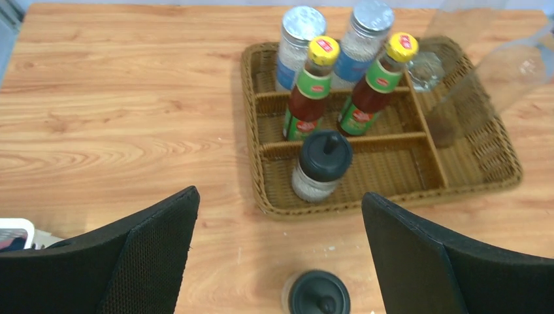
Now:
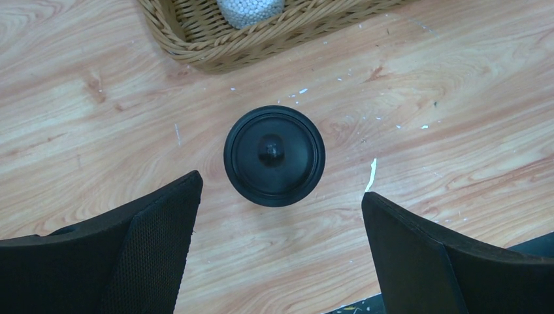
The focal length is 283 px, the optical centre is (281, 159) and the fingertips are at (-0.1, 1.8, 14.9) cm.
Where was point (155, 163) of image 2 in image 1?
[217, 271]
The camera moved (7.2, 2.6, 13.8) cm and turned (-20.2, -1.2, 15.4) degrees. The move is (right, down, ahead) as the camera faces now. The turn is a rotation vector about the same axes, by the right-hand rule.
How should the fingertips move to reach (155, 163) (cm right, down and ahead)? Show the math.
Same point in image 1: (217, 271)
Lens distortion: small
Without the rotation = (217, 271) rotated by (20.2, 1.2, -15.4) degrees = (245, 178)
Parallax in x = 245 - 155 = 90 px
Pixels from centre = 245 - 281 = -36 px
Depth = (focal length × move right - pixels from centre × move ahead) / parallax = (283 × 7.2 - (-36) × 13.8) / 90 = (2037.6 - (-496.8)) / 90 = 2534.4 / 90 = 28.2 cm
Right of the camera ≈ -12.7 cm
Down from the camera ≈ 0.3 cm
From the fingertips = (right, down, depth) - fingertips = (-12.7, 0.3, 28.2) - (-0.1, 1.8, 14.9) = (-12.6, -1.5, 13.3) cm
If I closed now, would that point be between the fingertips? no
